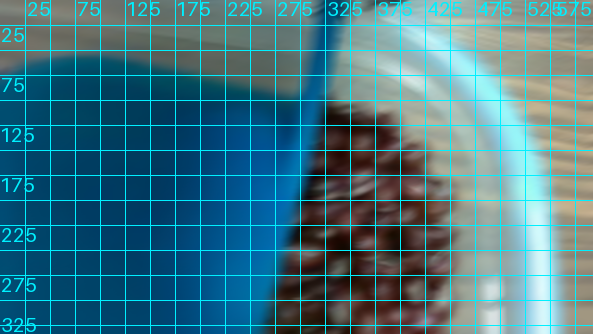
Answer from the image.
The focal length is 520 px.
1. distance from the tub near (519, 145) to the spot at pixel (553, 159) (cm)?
1.5
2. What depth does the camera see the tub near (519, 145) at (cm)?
17.8
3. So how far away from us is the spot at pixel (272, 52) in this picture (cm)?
18.3
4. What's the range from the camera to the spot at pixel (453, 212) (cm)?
16.9
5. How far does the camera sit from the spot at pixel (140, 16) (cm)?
18.2
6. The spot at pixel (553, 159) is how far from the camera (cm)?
17.9
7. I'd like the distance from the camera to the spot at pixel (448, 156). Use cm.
17.6
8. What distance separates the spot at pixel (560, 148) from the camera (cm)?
18.1
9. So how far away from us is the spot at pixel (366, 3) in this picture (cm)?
19.1
